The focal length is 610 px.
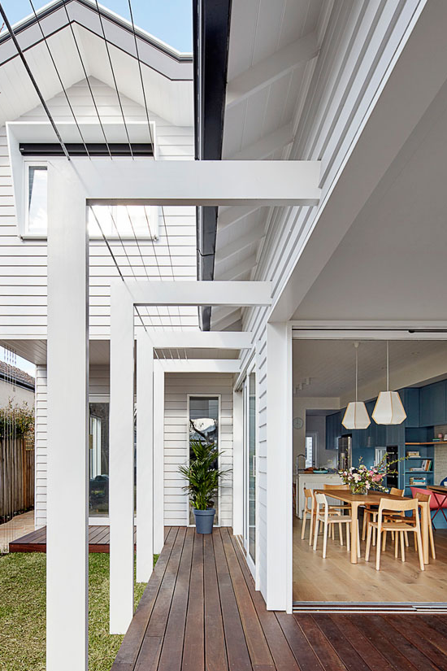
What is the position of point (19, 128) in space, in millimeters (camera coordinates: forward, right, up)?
(7699, -2588, 2611)

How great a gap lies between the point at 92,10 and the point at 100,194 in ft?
17.0

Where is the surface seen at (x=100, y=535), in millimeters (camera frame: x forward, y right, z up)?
(8739, -1786, -2900)

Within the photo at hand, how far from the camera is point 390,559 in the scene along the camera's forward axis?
7314 millimetres

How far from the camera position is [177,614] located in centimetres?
468

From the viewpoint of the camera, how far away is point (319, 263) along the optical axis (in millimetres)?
3081

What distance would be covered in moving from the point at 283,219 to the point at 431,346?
18.2ft

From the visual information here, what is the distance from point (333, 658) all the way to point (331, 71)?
3285 millimetres

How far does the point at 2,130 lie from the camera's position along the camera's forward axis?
7.86 meters

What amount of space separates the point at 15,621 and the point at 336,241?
4.20 metres

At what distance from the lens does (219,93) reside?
2.06 metres

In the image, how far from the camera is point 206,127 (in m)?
2.30

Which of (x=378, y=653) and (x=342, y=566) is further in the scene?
(x=342, y=566)

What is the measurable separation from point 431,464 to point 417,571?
426cm

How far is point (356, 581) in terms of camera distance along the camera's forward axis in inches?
233

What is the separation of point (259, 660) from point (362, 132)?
3182mm

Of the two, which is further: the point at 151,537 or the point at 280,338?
the point at 151,537

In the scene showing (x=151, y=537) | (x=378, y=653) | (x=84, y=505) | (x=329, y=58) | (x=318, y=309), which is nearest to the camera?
(x=329, y=58)

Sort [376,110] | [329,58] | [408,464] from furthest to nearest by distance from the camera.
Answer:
[408,464] > [329,58] > [376,110]

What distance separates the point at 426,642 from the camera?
411 cm

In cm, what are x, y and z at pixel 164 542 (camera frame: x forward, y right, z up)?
(835, -81, -286)

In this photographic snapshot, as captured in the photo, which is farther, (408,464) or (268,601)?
(408,464)

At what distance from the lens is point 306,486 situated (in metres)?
10.5
